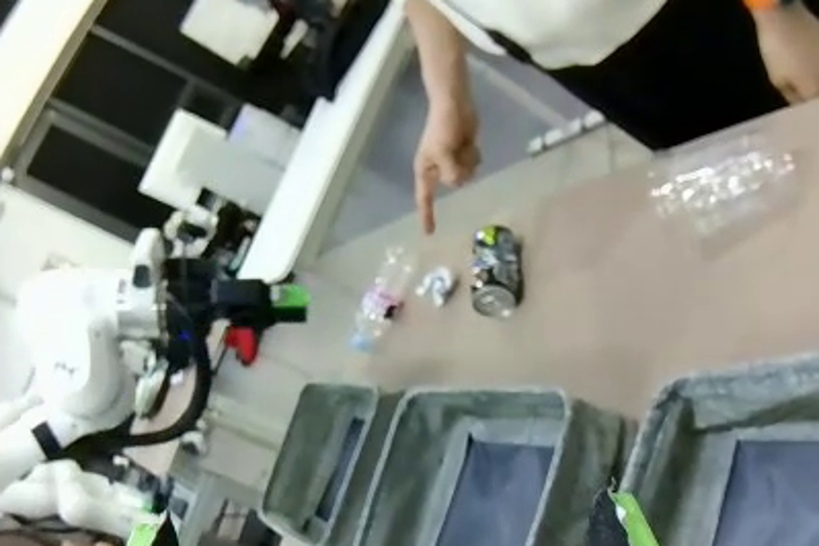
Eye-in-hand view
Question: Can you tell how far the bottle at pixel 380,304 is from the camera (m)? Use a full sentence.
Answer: Seen from the camera, the bottle at pixel 380,304 lies at a depth of 1.155 metres.

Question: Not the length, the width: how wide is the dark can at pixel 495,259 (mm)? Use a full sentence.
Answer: A gripper closing on the dark can at pixel 495,259 needs an opening of about 61 millimetres.

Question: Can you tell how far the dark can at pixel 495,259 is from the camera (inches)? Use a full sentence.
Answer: The dark can at pixel 495,259 sits 34.8 inches from the camera.

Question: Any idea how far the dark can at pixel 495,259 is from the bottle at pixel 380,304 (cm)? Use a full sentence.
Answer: The distance separating the dark can at pixel 495,259 and the bottle at pixel 380,304 is roughly 30.5 centimetres.

